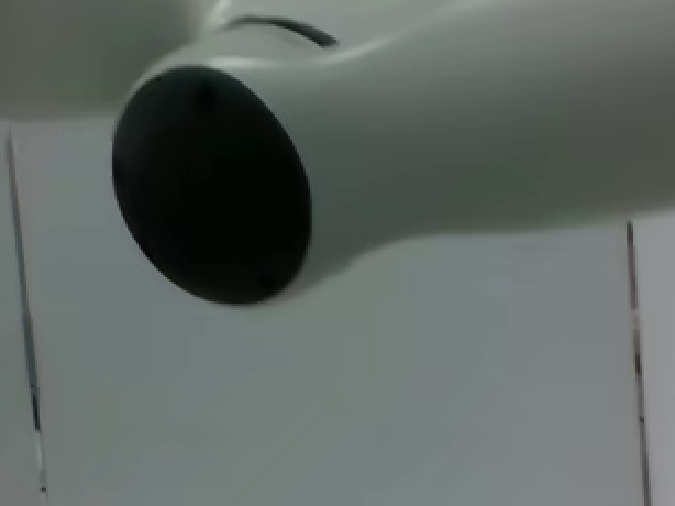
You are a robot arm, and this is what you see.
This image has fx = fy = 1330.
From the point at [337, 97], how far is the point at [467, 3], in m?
Close to 0.032 metres.

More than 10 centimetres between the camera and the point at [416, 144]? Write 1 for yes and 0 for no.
1

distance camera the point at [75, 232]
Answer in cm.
Estimated at 75.4 centimetres.

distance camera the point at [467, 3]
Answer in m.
0.276 metres.

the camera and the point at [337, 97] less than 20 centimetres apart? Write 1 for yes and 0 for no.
0

